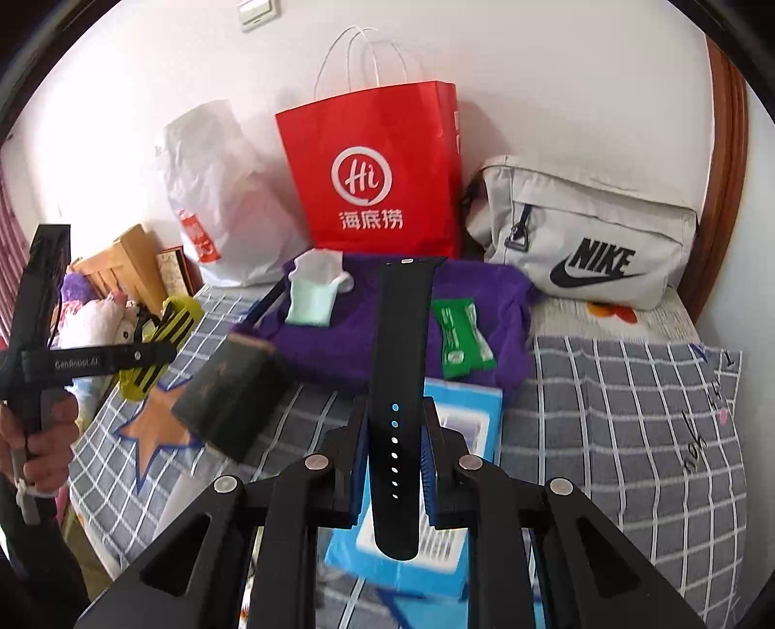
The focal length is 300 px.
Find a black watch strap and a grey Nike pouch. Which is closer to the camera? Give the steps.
Black watch strap: at (399, 367), depth ~ 9.9 cm
Grey Nike pouch: at (586, 238), depth ~ 29.6 cm
Compare the depths: 9.9 < 29.6
Answer: black watch strap
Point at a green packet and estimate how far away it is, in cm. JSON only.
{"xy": [461, 339], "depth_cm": 31.9}
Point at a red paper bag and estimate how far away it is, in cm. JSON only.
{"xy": [377, 168], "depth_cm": 34.0}
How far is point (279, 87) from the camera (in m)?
0.366
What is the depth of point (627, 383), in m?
0.253
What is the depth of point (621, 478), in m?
0.181
